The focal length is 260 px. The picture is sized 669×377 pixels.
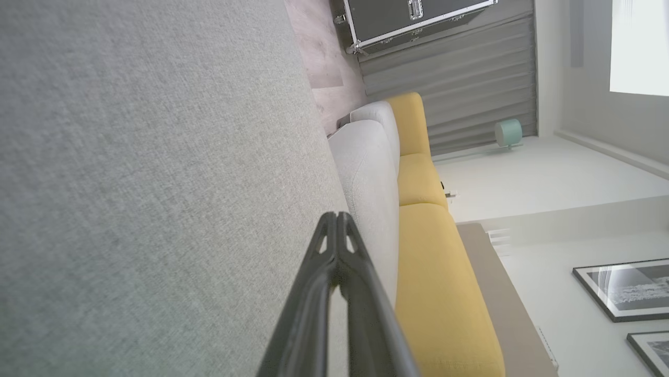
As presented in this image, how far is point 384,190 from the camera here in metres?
0.970

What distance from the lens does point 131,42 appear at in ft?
0.396

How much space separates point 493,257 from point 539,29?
114.03 inches

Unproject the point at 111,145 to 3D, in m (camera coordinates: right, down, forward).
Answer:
(-0.096, -0.023, 0.106)

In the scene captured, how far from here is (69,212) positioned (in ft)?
0.297

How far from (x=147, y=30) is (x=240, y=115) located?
7.1 centimetres

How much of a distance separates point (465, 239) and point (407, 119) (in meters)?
1.447

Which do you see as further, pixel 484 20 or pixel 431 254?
pixel 484 20

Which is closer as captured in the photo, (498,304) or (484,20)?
(498,304)

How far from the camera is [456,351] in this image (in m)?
0.765

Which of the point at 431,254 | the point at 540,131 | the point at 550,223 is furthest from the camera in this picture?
the point at 540,131

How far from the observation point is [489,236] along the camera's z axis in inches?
71.89

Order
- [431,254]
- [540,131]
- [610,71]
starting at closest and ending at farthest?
[431,254]
[610,71]
[540,131]

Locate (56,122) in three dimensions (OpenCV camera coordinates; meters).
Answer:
(-0.104, -0.029, 0.090)

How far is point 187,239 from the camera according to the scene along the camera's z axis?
133 mm

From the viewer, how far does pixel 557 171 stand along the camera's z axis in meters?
2.220

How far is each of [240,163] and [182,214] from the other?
2.33 inches

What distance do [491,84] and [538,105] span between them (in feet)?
2.065

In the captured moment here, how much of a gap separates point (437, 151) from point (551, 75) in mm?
1517

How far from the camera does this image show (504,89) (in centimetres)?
307.7

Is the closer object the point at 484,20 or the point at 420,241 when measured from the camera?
the point at 420,241

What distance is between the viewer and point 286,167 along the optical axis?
240 millimetres

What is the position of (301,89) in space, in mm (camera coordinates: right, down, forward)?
(-42, -138, 321)
